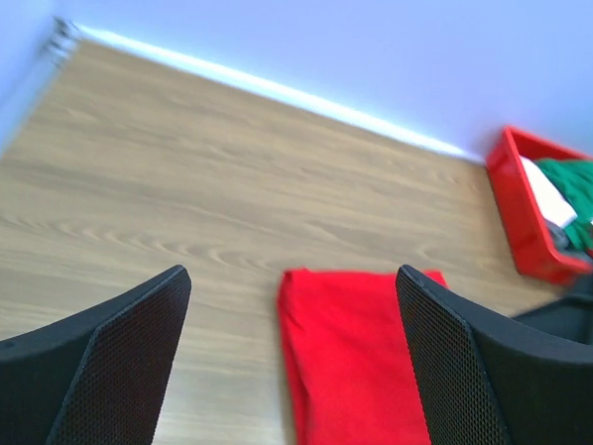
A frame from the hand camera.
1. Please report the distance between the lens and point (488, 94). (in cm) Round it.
66 centimeters
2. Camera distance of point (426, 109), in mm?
688 millimeters
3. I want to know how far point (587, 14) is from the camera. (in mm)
547 millimeters
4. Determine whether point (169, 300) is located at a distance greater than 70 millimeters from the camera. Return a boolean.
true
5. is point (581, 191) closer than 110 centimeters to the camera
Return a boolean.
true
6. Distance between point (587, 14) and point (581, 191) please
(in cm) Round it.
27 centimeters
